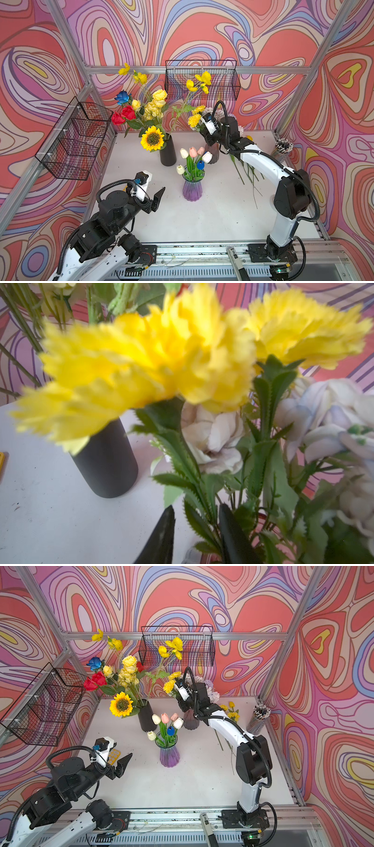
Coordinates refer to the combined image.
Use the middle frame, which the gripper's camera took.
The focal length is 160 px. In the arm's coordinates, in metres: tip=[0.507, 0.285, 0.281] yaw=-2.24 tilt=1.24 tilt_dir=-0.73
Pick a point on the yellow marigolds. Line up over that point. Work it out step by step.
Yellow marigolds: pixel (149, 363)
Spot straight below the gripper: (168, 561)
Gap right in the image ≈ -0.031 m
Gap up in the image ≈ 0.021 m
Image right, in the arm's axes = (cos(yaw), sin(yaw)) = (cos(-2.24), sin(-2.24)) = (-0.620, -0.784)
Image up, in the arm's axes = (-sin(yaw), cos(yaw)) = (0.784, -0.620)
Move = gap right × image right + gap up × image up = -0.031 × (-0.620, -0.784) + 0.021 × (0.784, -0.620) = (0.036, 0.011) m
Goal = tip + move = (0.507, 0.285) + (0.036, 0.011) = (0.543, 0.296) m
Length of the move = √(0.036² + 0.011²) = 0.038 m
Already lined up (within 0.02 m)? 0.038 ≥ 0.02, so no
